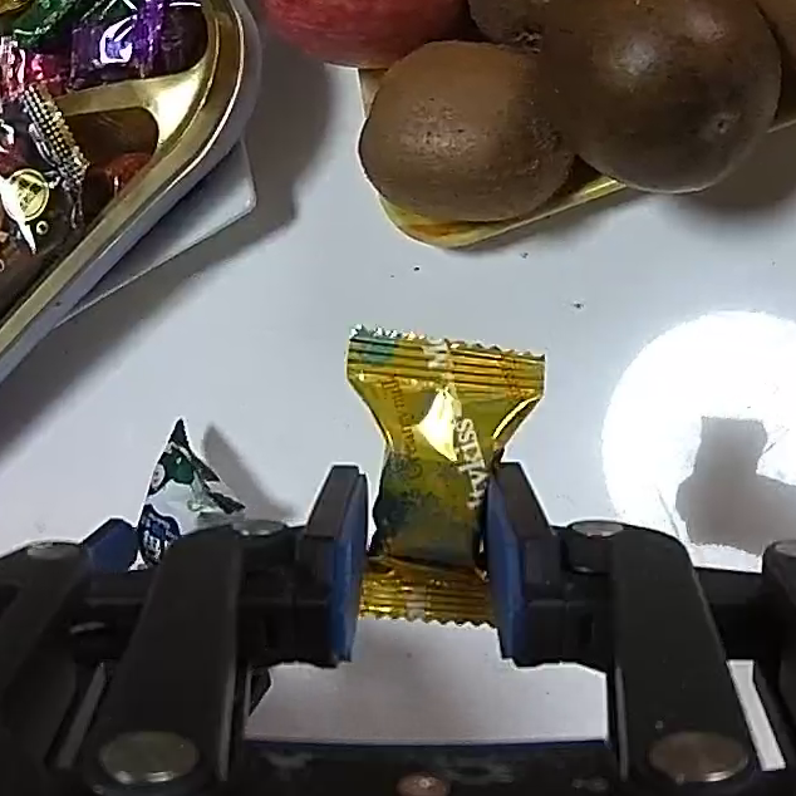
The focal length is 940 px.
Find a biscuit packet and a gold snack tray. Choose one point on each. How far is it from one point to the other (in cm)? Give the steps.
Biscuit packet: pixel (450, 407), depth ≈ 14.1 cm
Gold snack tray: pixel (191, 106), depth ≈ 30.1 cm
Difference in the image plane ≈ 11.0 cm
Depth difference = 30.1 - 14.1 = 16.0 cm
Distance = √(difference in the image plane² + depth difference²) = √(11.0² + 16.0²) = 19.4 cm
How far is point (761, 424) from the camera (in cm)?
24.1
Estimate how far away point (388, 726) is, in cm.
27.5
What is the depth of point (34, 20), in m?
0.34
